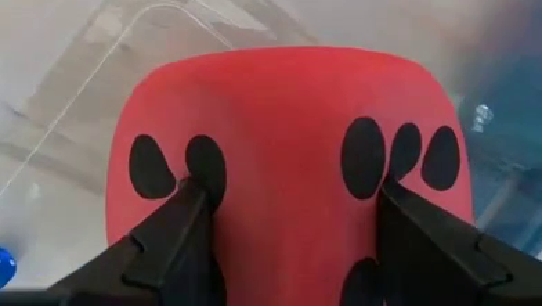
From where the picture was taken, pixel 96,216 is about 19.9 centimeters away.
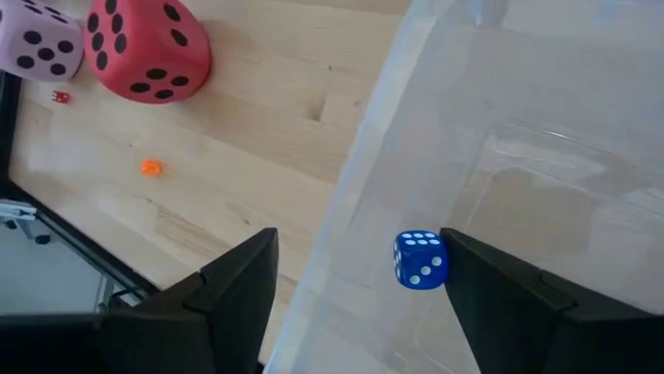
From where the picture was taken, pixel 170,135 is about 37.3 centimeters away.
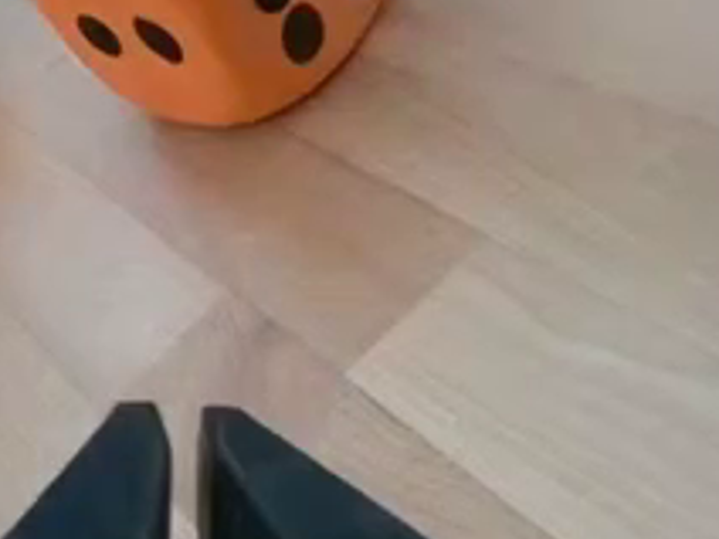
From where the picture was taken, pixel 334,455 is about 24.2 centimeters away.
